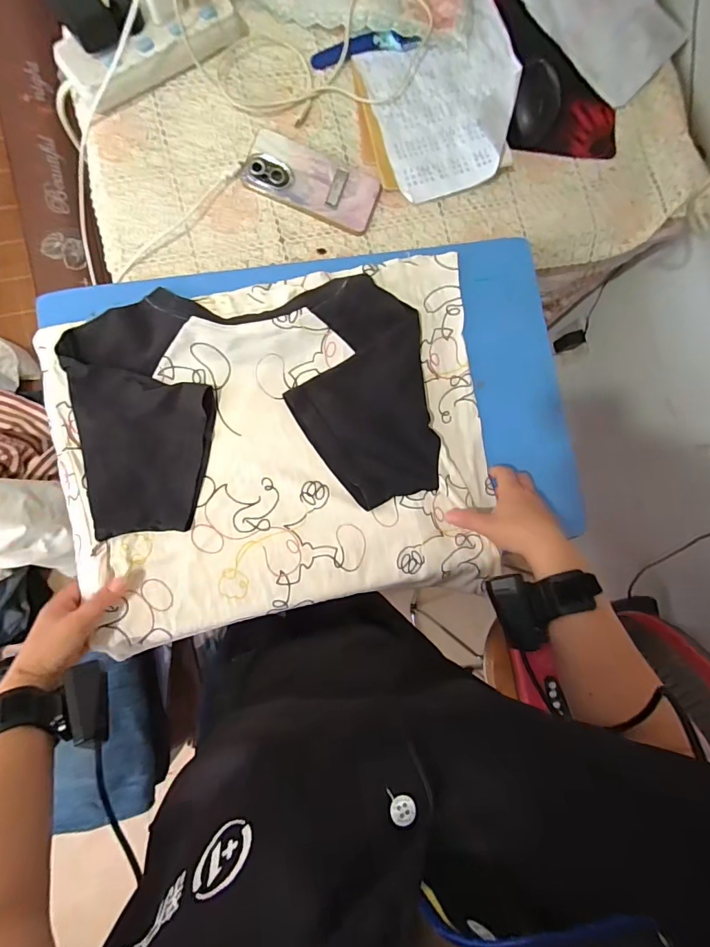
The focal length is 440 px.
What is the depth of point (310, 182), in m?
0.541
